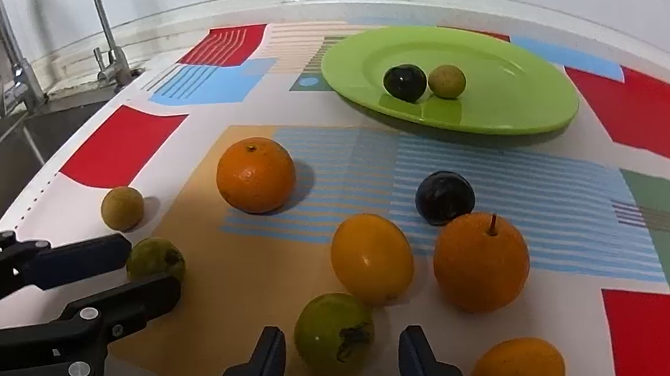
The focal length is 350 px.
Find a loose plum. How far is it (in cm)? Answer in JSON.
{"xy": [443, 197], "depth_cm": 15.6}
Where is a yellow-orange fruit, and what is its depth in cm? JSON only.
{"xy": [372, 258], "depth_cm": 13.0}
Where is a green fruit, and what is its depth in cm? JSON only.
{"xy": [154, 259], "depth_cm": 13.9}
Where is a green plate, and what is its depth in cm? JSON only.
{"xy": [509, 104], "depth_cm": 23.6}
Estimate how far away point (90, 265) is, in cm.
13.4
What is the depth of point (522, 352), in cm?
10.0
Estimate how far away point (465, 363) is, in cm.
12.5
